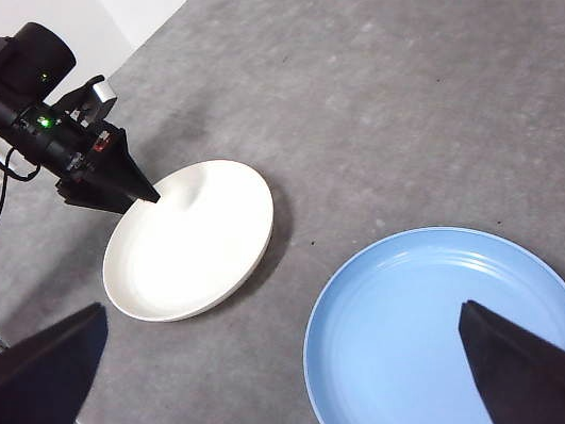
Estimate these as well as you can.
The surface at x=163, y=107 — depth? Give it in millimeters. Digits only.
709
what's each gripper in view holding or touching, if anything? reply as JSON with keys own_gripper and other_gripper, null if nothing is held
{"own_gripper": null, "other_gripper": "rim of the white plate"}
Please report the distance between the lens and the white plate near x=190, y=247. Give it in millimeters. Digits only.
517
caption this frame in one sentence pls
A black robot gripper at the left has its tip at the rim of a white plate, with a blue plate at the lower right on a grey surface.
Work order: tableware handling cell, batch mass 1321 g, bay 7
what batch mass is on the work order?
1321 g
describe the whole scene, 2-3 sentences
A mottled grey surface holds a blue plate at the lower right, partly cut off by the frame, and a tilted white plate at the left. A second black robot gripper with small green and red lights reaches in from the left edge to the white plate's rim. The camera's own dark gripper fingers show at the bottom left and right corners.
